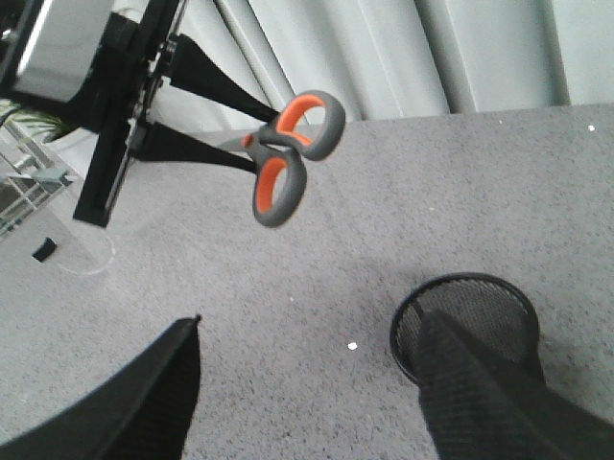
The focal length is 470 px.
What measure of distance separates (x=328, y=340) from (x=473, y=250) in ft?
0.546

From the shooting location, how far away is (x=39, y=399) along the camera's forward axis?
1.902 ft

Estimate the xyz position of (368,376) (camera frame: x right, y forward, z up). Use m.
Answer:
(0.050, 0.404, -0.134)

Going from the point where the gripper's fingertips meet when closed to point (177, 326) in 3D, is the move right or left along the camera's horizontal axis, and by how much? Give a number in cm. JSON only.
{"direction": "left", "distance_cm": 3.1}

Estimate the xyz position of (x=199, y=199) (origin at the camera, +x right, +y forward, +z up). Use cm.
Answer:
(-19.2, 81.1, 3.5)

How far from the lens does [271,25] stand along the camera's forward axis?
2.393ft

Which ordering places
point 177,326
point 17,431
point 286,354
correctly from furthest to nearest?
point 17,431 > point 286,354 > point 177,326

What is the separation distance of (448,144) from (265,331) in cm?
33.5

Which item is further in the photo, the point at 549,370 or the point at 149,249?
the point at 149,249

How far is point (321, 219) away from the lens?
608 mm

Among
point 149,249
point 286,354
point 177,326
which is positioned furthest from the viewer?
point 149,249

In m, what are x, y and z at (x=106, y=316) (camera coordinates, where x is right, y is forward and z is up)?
(-0.281, 0.654, -0.134)

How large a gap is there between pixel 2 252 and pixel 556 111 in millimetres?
1083

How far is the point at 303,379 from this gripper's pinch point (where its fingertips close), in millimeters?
334

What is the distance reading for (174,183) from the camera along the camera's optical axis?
0.911 metres

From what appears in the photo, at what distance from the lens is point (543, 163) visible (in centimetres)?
51.2

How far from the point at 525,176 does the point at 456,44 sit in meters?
0.203

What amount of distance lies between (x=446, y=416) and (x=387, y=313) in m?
0.357

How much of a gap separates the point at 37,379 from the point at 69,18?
58.0 centimetres

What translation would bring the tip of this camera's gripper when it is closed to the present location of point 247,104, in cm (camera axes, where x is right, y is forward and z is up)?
(-3.8, 16.2, 10.0)

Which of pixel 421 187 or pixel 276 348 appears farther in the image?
pixel 421 187

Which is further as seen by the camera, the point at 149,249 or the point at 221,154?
the point at 149,249

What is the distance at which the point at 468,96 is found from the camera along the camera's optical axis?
25.61 inches

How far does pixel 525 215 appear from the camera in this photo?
0.468 m

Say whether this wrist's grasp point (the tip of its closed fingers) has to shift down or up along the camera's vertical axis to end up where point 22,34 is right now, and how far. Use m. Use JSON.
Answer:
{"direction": "up", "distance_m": 0.099}

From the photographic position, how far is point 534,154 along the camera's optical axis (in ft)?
1.730

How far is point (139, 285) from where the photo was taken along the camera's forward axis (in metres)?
0.679
